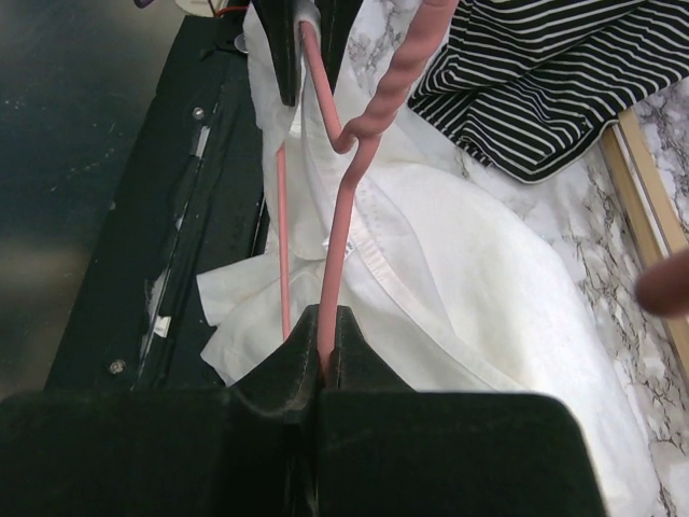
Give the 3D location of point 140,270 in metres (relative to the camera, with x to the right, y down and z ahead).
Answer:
(-0.165, 0.008, 0.335)

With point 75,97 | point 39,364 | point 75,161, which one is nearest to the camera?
point 39,364

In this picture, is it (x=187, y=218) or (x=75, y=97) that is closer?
(x=187, y=218)

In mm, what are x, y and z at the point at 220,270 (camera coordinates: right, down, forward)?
(-98, 8, 325)

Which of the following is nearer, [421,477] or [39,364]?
[421,477]

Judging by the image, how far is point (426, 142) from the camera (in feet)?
1.339

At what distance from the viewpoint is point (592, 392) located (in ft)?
0.757

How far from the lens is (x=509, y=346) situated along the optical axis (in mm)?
242

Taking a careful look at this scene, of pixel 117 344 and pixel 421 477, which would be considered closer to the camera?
pixel 421 477

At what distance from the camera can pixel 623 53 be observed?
0.372 meters

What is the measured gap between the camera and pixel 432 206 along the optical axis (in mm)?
290

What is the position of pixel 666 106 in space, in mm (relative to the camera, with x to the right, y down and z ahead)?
(343, -166, 448)

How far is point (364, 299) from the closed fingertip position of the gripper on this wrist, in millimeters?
105

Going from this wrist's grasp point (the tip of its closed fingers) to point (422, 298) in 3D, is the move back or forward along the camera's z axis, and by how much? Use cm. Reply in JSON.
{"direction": "forward", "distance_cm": 10.3}

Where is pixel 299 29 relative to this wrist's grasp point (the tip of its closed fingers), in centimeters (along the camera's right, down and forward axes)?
(-1.1, -10.2, 0.1)

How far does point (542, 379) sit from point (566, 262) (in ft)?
0.555

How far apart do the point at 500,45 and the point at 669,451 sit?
0.352 meters

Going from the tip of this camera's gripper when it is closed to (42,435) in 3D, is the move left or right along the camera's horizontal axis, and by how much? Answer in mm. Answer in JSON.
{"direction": "left", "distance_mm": 18}

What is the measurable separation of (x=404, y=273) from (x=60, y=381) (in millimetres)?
255

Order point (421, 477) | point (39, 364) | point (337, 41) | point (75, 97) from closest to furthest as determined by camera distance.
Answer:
1. point (421, 477)
2. point (337, 41)
3. point (39, 364)
4. point (75, 97)

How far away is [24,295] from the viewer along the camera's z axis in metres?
0.322

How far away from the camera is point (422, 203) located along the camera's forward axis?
0.291 metres

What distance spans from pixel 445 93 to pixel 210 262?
27.2cm

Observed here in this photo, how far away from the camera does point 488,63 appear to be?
38.3cm

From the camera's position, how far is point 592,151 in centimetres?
41.6

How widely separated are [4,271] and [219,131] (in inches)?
8.24

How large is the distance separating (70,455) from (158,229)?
1.149ft
